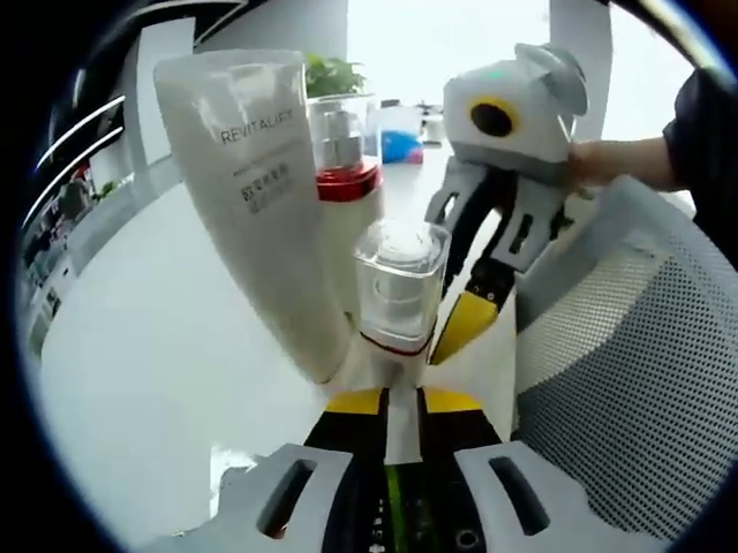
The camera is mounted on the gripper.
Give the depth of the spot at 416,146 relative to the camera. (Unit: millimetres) 497 millimetres
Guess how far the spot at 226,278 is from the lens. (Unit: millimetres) 240 millimetres
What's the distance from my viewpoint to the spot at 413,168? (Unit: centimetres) 48.8 centimetres
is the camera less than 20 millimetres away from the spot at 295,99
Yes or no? No
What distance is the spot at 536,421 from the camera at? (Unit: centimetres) 15.3 centimetres
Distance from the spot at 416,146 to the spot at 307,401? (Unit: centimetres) 54.0 centimetres
